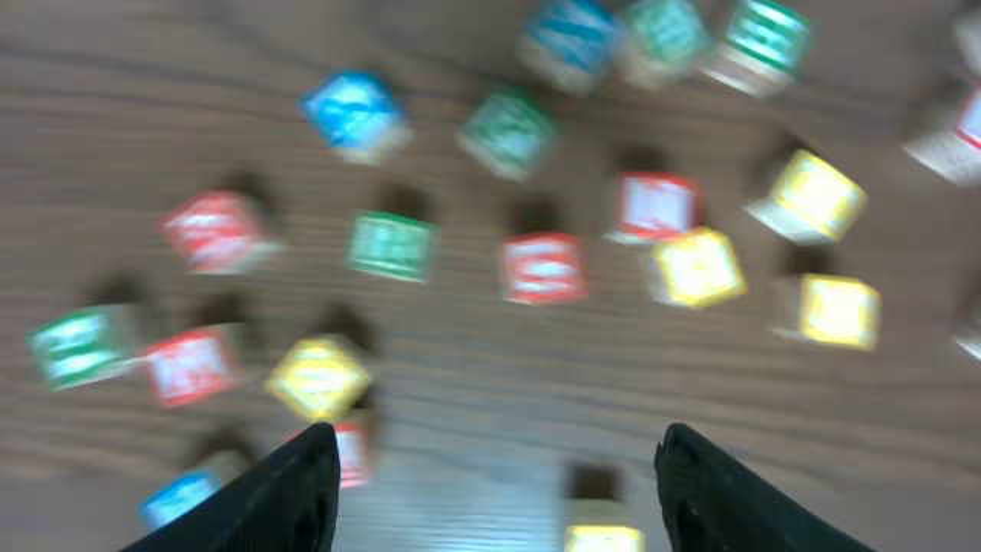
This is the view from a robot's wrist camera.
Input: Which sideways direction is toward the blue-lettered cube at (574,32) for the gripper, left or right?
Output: right
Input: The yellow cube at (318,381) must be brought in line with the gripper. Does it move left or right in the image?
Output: right
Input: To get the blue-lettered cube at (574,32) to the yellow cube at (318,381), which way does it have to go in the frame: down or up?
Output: down
